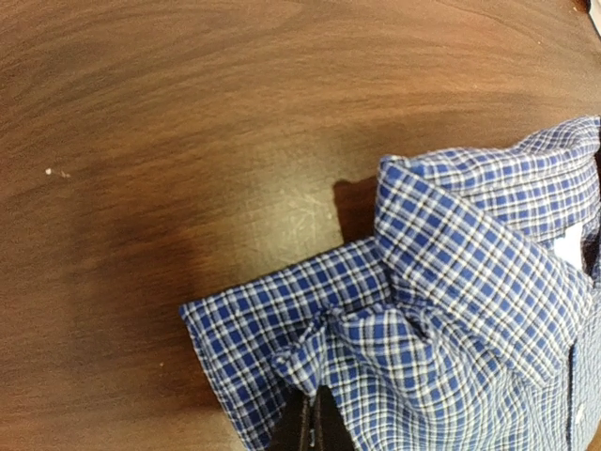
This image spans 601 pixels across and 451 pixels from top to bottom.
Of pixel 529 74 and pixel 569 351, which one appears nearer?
pixel 569 351

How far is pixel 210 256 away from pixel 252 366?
42mm

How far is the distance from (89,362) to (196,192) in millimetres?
81

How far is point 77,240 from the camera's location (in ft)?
0.327

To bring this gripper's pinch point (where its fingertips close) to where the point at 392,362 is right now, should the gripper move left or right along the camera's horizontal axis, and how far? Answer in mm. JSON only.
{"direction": "right", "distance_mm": 24}

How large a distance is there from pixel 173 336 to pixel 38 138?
0.102m

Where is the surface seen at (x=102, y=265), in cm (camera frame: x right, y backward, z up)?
(-7.8, -10.2, -1.1)

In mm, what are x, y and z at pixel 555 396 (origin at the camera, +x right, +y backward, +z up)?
(124, -110, -81)

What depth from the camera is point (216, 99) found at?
4.57 inches

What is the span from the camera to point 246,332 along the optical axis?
0.100 metres

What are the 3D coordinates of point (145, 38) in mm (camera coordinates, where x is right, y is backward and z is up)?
(-72, -109, 87)

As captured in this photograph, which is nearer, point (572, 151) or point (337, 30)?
point (572, 151)

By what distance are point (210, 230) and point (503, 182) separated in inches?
4.35

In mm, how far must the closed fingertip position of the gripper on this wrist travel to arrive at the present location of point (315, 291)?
36

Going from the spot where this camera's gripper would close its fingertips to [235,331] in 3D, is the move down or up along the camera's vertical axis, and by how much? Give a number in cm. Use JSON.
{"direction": "up", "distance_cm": 2.1}

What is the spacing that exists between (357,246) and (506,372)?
7.7cm

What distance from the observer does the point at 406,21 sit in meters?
0.143

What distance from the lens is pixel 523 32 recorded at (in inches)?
6.89

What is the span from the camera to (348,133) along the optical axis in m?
0.129

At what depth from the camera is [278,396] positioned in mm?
97

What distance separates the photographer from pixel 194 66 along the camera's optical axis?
114mm

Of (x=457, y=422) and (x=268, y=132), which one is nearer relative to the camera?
(x=457, y=422)

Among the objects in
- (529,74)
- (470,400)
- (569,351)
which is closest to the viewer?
(470,400)

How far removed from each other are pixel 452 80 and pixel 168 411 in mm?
210

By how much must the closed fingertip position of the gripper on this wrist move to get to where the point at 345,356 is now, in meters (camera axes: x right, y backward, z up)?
(0.011, -0.008, 0.012)

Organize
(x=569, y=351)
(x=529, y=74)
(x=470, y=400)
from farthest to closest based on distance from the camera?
1. (x=529, y=74)
2. (x=569, y=351)
3. (x=470, y=400)

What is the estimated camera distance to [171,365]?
4.19 inches
